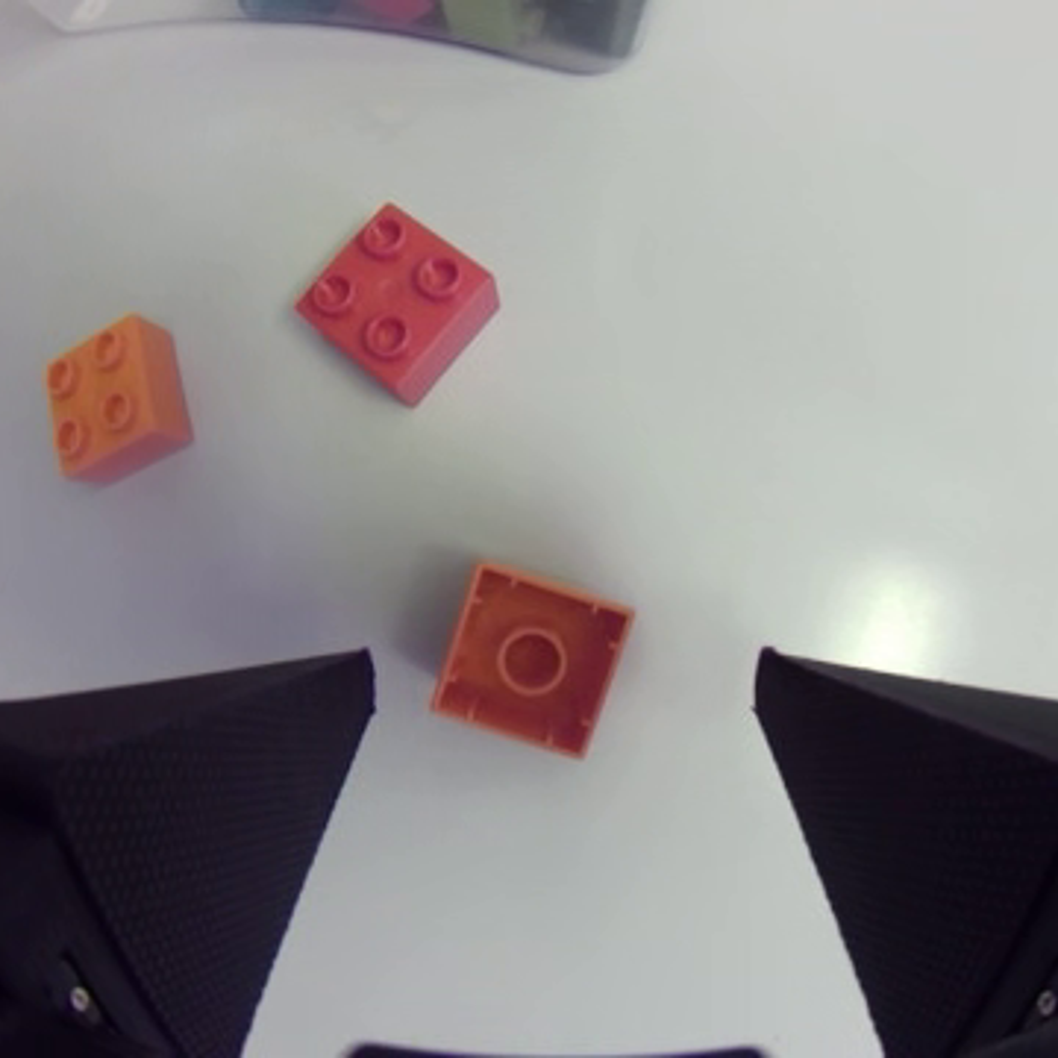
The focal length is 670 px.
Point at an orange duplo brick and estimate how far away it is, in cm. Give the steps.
Location: (536, 645)
Opposite edges: (456, 634), (607, 684)
Span in pixels = √((607 − 456)² + (684 − 634)²) = 159 px
Real span ≈ 3.0 cm
Distance = focal length × real span ÷ span in pixels = 670 × 3.0 ÷ 159 = 12.6 cm
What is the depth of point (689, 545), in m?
0.15
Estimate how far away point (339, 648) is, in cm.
14.4
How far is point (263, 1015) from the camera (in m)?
0.14
